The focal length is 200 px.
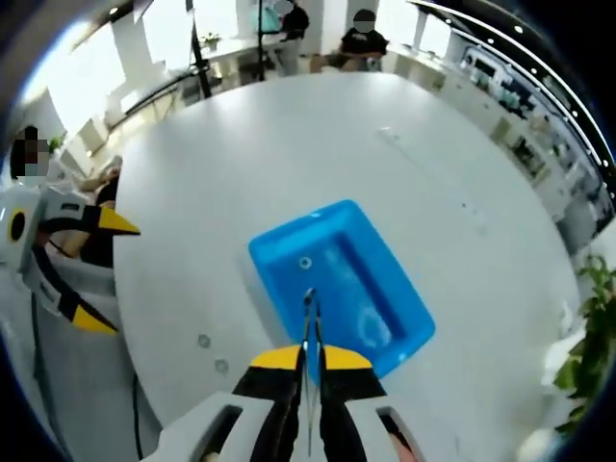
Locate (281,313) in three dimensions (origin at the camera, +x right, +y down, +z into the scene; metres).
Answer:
(-0.027, 0.062, 0.181)

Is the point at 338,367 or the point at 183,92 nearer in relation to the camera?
the point at 338,367

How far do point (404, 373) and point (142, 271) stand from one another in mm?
378

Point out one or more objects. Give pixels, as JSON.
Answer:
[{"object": "tweezers", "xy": [308, 319]}]

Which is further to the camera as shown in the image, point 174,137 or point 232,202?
point 174,137

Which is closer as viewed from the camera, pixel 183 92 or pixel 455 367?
pixel 455 367

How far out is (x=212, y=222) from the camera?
26.4 cm

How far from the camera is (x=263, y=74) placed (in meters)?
1.247

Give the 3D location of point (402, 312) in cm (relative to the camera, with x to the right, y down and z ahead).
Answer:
(9.3, 6.6, 18.3)

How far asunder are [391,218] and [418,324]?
163mm

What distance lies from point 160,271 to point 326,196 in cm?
26.5

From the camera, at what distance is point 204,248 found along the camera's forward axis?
24.7cm

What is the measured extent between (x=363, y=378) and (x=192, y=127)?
0.565 m

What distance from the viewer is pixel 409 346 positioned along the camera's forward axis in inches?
6.32

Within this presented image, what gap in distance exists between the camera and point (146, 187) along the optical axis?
295 millimetres

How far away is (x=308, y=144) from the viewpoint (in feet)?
1.127

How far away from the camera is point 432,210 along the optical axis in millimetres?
293

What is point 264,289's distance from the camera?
22.9cm
